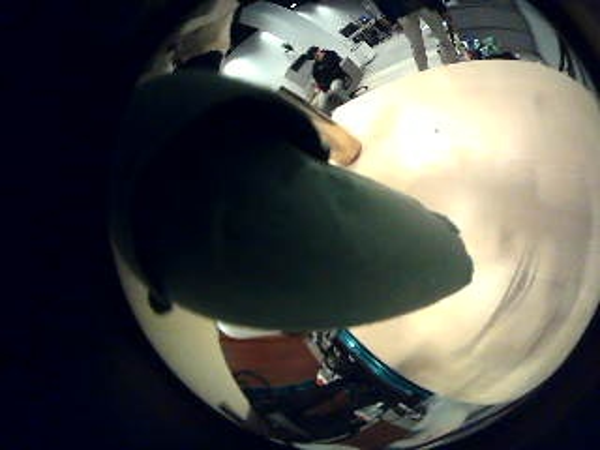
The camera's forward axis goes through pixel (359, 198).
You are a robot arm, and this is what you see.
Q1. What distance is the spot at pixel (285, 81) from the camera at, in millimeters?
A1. The camera is 2895 millimeters from the spot at pixel (285, 81).

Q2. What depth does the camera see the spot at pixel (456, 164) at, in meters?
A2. Roughly 0.19 meters.

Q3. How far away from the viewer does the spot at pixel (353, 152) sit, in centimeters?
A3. 40 centimeters from the camera.

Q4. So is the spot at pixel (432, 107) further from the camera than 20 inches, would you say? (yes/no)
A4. no

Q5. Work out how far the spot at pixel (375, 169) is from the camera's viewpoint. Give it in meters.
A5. It's roughly 0.31 meters from the lens.

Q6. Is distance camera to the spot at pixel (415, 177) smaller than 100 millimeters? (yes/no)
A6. no

